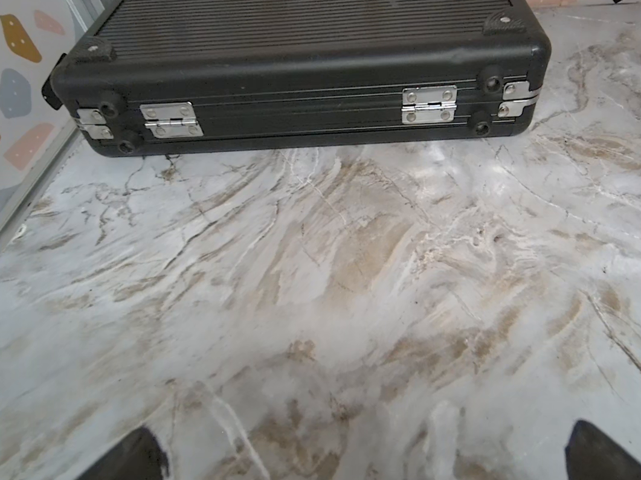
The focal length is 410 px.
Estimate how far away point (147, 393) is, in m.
0.184
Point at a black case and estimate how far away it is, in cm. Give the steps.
Location: (292, 38)
Opposite edges: (69, 51), (541, 26)
Apparent span = √((541 − 69)² + (51 − 26)²) = 473 px
Real span ≈ 30.3 cm
Distance = focal length × real span ÷ apparent span = 410 × 30.3 ÷ 473 = 26.3 cm
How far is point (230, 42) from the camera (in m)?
0.256
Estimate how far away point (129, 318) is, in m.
0.210
